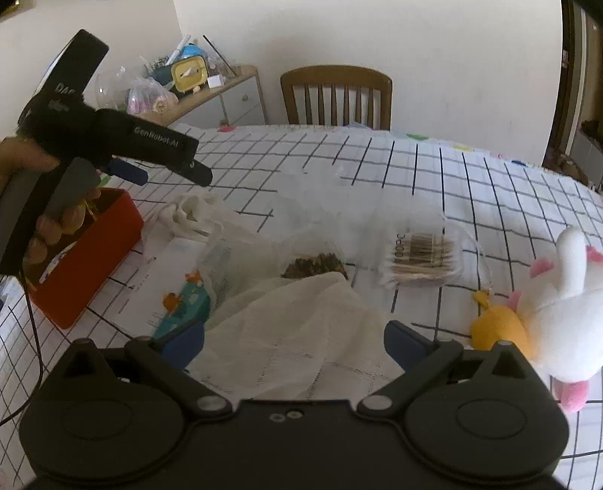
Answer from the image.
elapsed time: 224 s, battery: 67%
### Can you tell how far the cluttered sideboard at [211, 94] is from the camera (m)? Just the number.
0.784

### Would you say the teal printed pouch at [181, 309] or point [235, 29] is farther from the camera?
point [235, 29]

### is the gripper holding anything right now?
no, the gripper doesn't seem to be holding anything.

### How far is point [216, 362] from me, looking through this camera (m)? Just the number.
0.188

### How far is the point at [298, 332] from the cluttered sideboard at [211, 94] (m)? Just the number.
0.886

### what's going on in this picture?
a gripper faces a table with a grid-patterned cloth, holding some clear packaging, a box and a plush toy, while a hand holds a black device on the left.

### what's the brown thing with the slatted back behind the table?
it's a wooden chair.

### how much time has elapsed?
224 s have elapsed.

